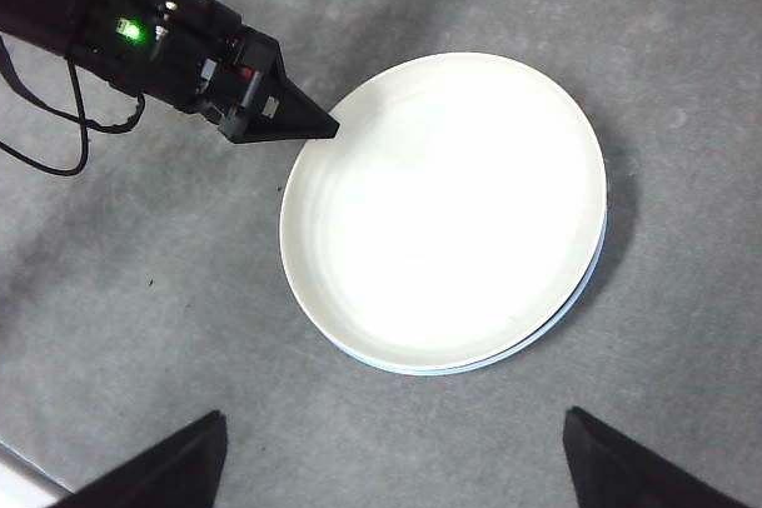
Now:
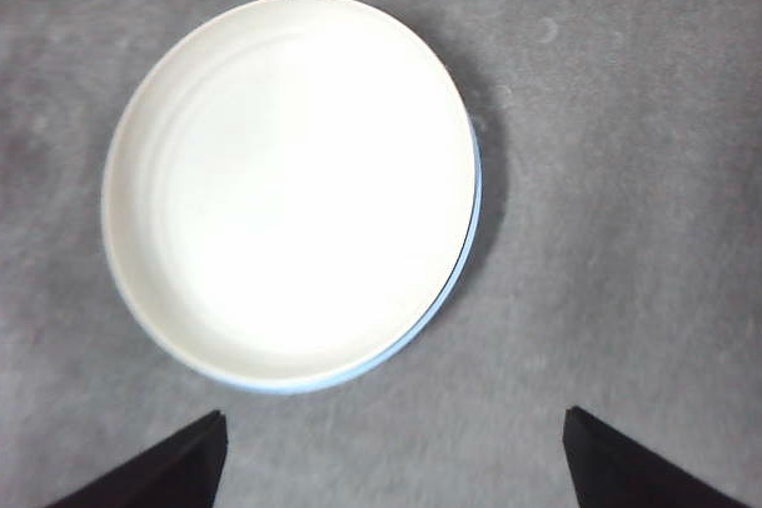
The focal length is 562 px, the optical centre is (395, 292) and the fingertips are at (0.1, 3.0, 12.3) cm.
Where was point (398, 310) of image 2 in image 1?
[511, 324]
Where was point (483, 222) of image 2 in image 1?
[601, 265]
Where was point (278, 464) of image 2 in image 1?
[381, 441]
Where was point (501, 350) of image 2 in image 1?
[600, 377]
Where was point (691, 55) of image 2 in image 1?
out of view
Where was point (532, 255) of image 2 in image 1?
[640, 300]
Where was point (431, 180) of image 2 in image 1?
[557, 223]
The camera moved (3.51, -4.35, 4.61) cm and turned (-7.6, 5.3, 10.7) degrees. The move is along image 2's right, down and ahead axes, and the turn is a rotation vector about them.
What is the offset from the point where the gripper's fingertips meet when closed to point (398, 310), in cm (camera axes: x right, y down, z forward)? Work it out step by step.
Match in image 1: (511, 324)
Lens distortion: small
With the camera's turn undone = (511, 324) rotated by (7.6, -5.3, -10.7) degrees = (455, 233)
Shift in y = 233 - 310 = -77 px
Pixels from centre = 233 - 292 = -59 px
Depth = (focal length * move down - pixels from centre * move ahead) / shift = (562 * (-4.35) - (-59) * 4.61) / (-77) = (-2444.7 - (-271.99)) / (-77) = -2172.71 / (-77) = 28.2 cm
Right of the camera = (x - centre x) * depth / focal length = (398 - 395) * 28.2 / 562 = 0.2 cm
Down from the camera = (y - centre y) * depth / focal length = (310 - 292) * 28.2 / 562 = 0.9 cm
From the fingertips = (right, down, depth) - fingertips = (0.2, 0.9, 28.2) - (0.1, 3.0, 12.3) = (0.1, -2.1, 15.9) cm
If I closed now, would that point be between the fingertips? no
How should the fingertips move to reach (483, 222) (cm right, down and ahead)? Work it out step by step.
Match in image 1: (601, 265)
Lens distortion: small
With the camera's turn undone = (601, 265) rotated by (7.6, -5.3, -10.7) degrees = (532, 159)
Shift in y = 159 - 222 = -63 px
Pixels from centre = 159 - 292 = -133 px
Depth = (focal length * move down - pixels from centre * move ahead) / shift = (562 * (-4.35) - (-133) * 4.61) / (-63) = (-2444.7 - (-613.13)) / (-63) = -1831.57 / (-63) = 29.1 cm
Right of the camera = (x - centre x) * depth / focal length = (483 - 395) * 29.1 / 562 = 4.6 cm
Down from the camera = (y - centre y) * depth / focal length = (222 - 292) * 29.1 / 562 = -3.6 cm
From the fingertips = (right, down, depth) - fingertips = (4.6, -3.6, 29.1) - (0.1, 3.0, 12.3) = (4.5, -6.6, 16.8) cm
If I closed now, would that point be between the fingertips? no
